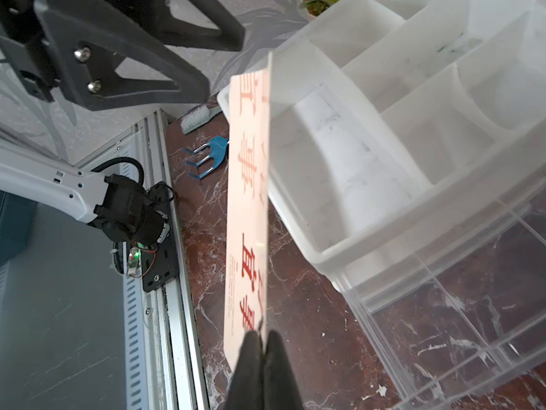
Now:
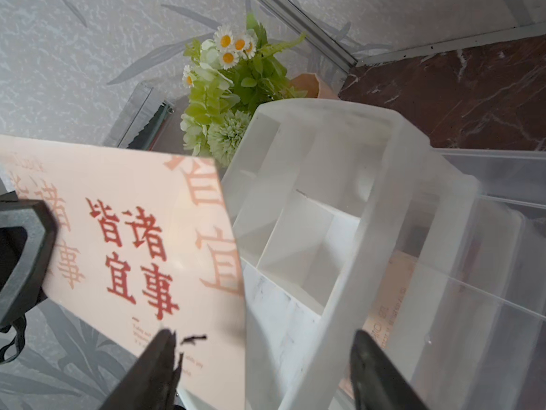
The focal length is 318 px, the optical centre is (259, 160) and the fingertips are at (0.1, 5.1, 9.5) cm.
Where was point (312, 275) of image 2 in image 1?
[408, 143]
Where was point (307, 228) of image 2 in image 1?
[432, 103]
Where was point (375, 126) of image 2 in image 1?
out of view
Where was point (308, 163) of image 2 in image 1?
[480, 48]
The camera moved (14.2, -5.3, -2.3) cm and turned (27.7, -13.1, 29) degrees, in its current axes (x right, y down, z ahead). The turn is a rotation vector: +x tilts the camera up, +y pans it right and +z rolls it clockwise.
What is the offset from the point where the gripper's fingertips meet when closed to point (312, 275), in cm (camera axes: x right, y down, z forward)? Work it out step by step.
In image 1: (408, 143)
Lens distortion: small
With the camera's turn undone = (408, 143) rotated by (-27.7, 13.1, -29) degrees = (523, 199)
Parallax in x = 523 - 312 = 211 px
Pixels from centre = 523 - 259 = 264 px
Depth = (focal length · move right - pixels from centre · move ahead) / parallax = (318 · 14.2 - 264 · (-2.3)) / 211 = (4515.6 - (-607.2)) / 211 = 5122.8 / 211 = 24.3 cm
Right of the camera ≈ 4.1 cm
Down from the camera ≈ 8.2 cm
From the fingertips = (right, down, depth) - fingertips = (4.1, 8.2, 24.3) - (0.1, 5.1, 9.5) = (4.0, 3.1, 14.8) cm
Between the fingers? no
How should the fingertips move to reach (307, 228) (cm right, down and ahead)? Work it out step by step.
In image 1: (432, 103)
Lens distortion: small
With the camera's turn undone = (432, 103) rotated by (-27.7, 13.1, -29) degrees = (511, 149)
Parallax in x = 511 - 307 = 204 px
Pixels from centre = 511 - 259 = 252 px
Depth = (focal length · move right - pixels from centre · move ahead) / parallax = (318 · 14.2 - 252 · (-2.3)) / 204 = (4515.6 - (-579.6)) / 204 = 5095.2 / 204 = 25.0 cm
Right of the camera ≈ 3.8 cm
Down from the camera ≈ 4.9 cm
From the fingertips = (right, down, depth) - fingertips = (3.8, 4.9, 25.0) - (0.1, 5.1, 9.5) = (3.7, -0.2, 15.5) cm
Between the fingers? no
